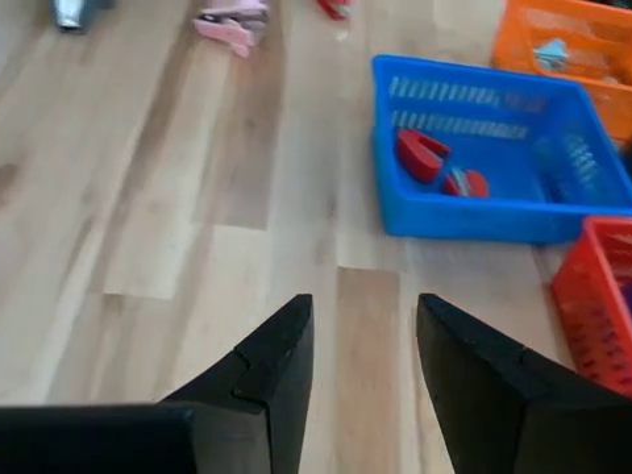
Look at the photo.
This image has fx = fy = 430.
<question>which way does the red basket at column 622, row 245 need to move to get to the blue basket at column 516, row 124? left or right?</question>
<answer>left</answer>
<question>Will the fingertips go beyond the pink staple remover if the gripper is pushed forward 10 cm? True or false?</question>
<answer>false</answer>
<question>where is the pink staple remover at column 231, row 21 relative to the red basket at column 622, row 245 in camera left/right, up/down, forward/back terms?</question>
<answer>left 25.0 cm / up 17.4 cm / forward 8.4 cm</answer>
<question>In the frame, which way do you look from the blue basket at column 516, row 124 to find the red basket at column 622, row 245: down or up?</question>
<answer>down</answer>
